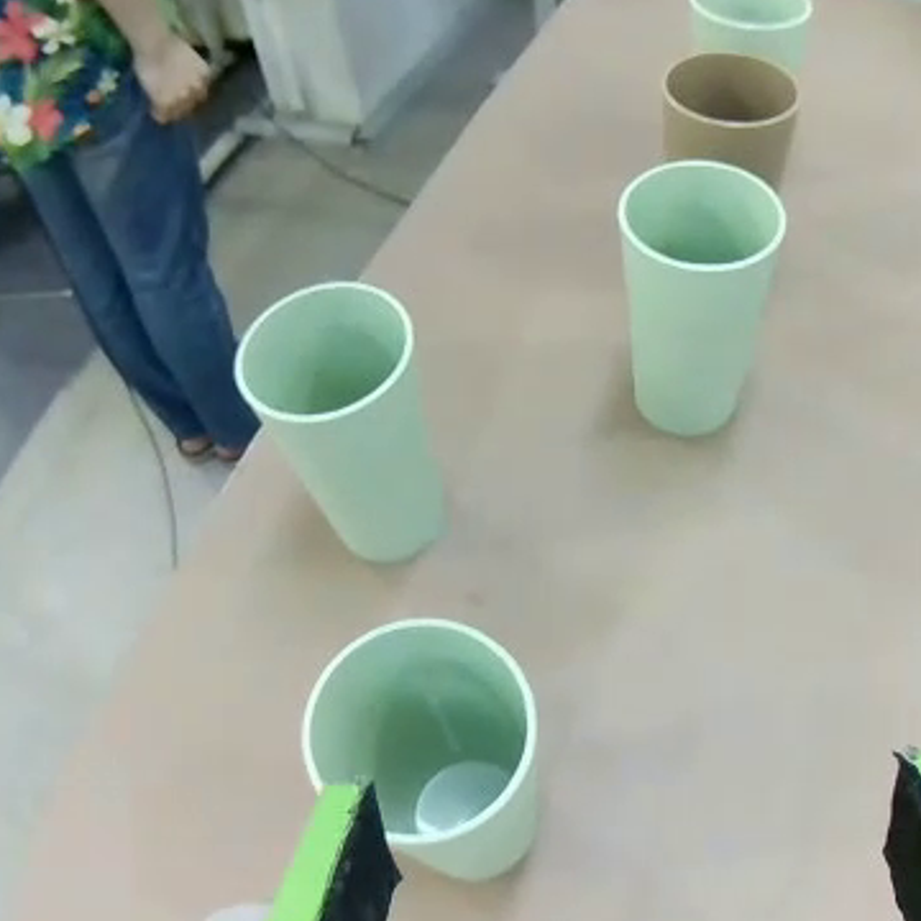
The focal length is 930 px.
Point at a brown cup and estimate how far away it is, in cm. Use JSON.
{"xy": [707, 95], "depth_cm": 57.7}
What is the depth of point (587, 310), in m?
0.65
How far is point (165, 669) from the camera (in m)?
0.53
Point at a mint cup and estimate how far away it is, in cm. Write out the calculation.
Pixel: (702, 223)
Edges: (630, 298), (766, 298)
Apparent size = 766 − 630 = 136 px
Physical size ≈ 7.3 cm
Distance = focal length × physical size / apparent size = 930 × 7.3 / 136 = 49.9 cm
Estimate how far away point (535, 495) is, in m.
0.58
